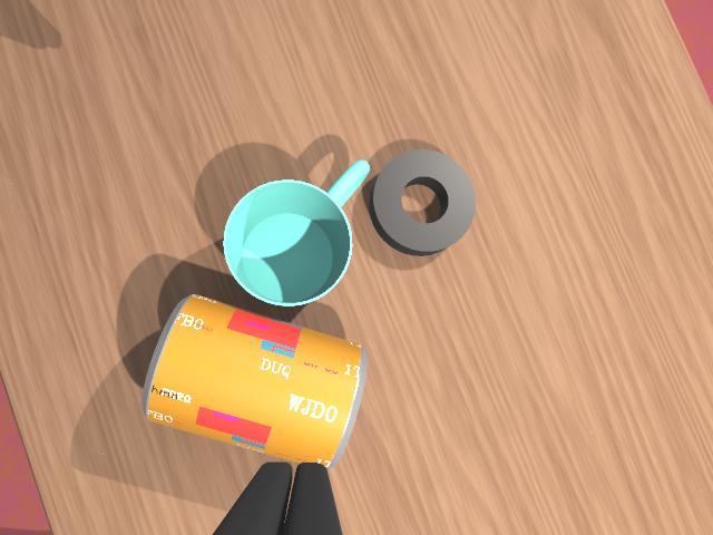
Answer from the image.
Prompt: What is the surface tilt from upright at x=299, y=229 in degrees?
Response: 90°

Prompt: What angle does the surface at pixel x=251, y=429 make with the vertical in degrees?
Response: 51°

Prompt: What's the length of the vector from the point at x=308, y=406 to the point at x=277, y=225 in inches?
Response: 5.2in

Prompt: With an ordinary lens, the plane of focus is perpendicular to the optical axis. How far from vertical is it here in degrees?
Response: 79°

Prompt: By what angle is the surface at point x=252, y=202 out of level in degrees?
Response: 85°

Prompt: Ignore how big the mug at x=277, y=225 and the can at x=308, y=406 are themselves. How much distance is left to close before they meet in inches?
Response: 0.3in

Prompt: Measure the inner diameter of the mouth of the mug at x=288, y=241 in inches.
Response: 2.7in

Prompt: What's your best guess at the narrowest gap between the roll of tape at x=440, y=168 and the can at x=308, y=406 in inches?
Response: 2.8in

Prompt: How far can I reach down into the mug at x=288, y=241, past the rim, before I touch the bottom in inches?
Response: 2.2in

